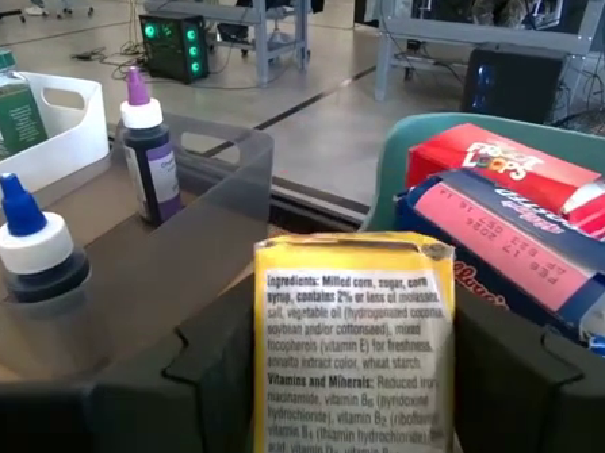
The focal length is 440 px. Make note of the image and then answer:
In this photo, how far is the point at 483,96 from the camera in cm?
252.3

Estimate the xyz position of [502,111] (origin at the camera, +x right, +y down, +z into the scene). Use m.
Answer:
(1.148, -0.660, 2.498)

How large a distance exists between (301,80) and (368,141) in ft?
4.084

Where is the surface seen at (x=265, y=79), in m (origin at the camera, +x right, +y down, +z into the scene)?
(-0.289, -1.165, 3.465)

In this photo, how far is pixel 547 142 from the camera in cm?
21.2

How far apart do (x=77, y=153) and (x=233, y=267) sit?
0.686 feet

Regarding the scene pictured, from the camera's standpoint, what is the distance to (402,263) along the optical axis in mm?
85

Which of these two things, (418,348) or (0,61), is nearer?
(418,348)

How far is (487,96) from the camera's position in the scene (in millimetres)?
2513

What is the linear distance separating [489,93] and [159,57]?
8.335 ft

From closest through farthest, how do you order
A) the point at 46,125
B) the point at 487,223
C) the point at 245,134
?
the point at 487,223, the point at 245,134, the point at 46,125

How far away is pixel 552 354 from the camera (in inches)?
2.60

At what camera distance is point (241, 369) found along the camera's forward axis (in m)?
0.082

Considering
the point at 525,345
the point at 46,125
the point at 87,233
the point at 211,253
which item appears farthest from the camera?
the point at 46,125

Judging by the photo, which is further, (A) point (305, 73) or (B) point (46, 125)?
(A) point (305, 73)

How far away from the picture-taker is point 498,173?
16.5cm

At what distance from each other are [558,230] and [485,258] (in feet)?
0.070

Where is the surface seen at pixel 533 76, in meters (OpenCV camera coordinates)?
(1.244, -0.808, 2.332)

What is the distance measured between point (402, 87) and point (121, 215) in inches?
129.74

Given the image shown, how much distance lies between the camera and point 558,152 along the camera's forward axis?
0.211 metres

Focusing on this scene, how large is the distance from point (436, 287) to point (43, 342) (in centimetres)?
17.8

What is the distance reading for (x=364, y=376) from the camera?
0.083 metres

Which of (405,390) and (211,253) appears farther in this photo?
(211,253)
